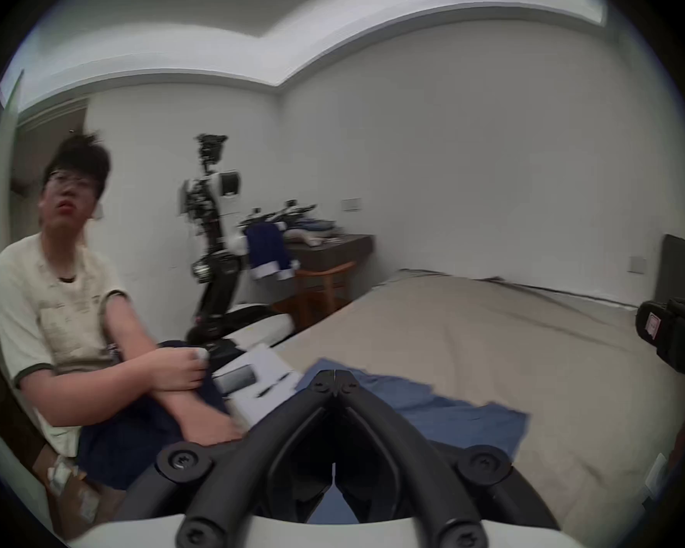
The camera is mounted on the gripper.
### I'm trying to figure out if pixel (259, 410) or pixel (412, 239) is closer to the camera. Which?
pixel (259, 410)

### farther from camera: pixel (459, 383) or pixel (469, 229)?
pixel (469, 229)

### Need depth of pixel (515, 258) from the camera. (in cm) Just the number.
108.8

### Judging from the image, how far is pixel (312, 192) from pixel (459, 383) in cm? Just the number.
193.6

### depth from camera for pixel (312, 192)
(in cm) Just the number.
199.4

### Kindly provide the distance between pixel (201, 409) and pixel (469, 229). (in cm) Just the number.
152.9

